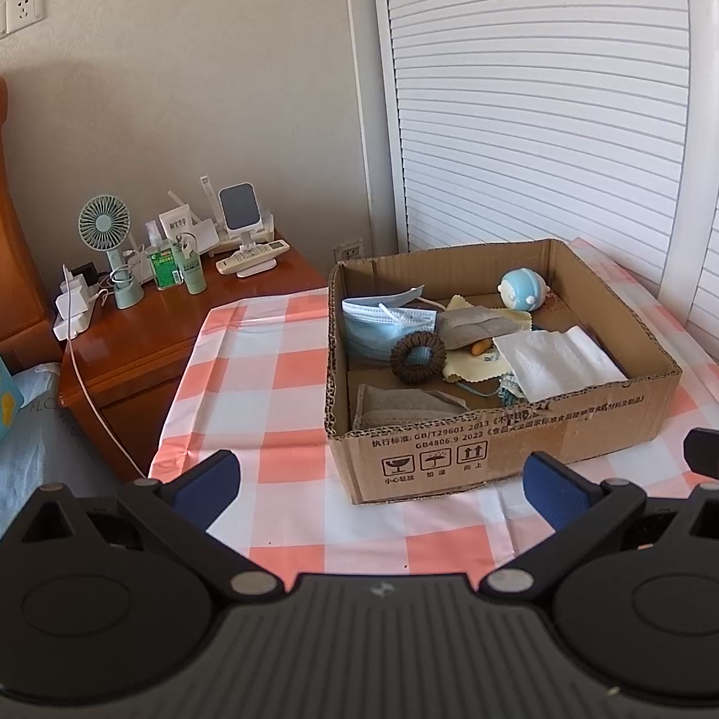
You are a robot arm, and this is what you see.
If every pixel's y is replaced by the image height minus y, which side of the blue-and-white soft toy does the blue face mask land on, left or right?
[a] left
[b] right
[a] left
Would making a life-size cutout of the blue-and-white soft toy as large as the cardboard box at column 482, row 445 really is require scaling it up?
[a] yes
[b] no
[a] yes
Would tapping the cardboard box at column 482, row 445 from the left move it closer to the middle of the image?
[a] yes
[b] no
[b] no
To photograph it on a seamless paper sweep, which of the cardboard box at column 482, row 445 or the blue-and-white soft toy would need the longer sheet?
[a] the blue-and-white soft toy
[b] the cardboard box
[b] the cardboard box
Which way, right or left in the image, would the blue-and-white soft toy be shoved if the blue face mask were pushed straight into it?
[a] right
[b] left
[a] right
